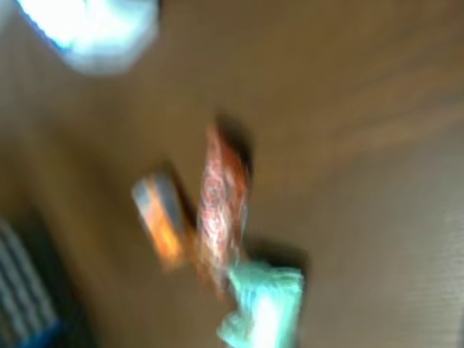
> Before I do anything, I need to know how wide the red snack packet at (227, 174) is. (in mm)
43 mm.
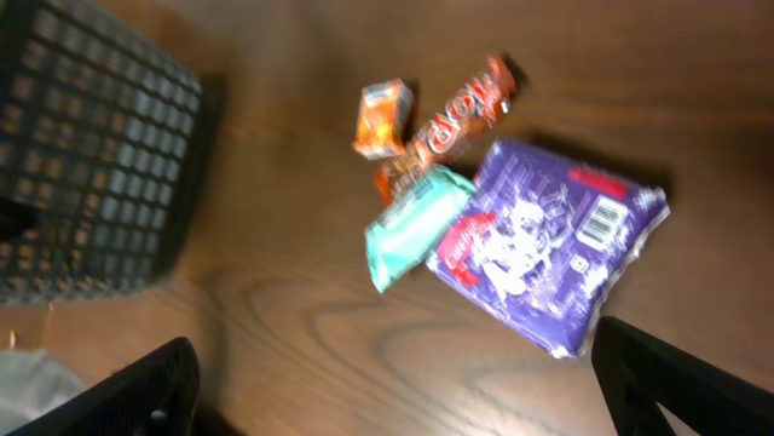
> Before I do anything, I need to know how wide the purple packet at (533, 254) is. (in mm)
111 mm.
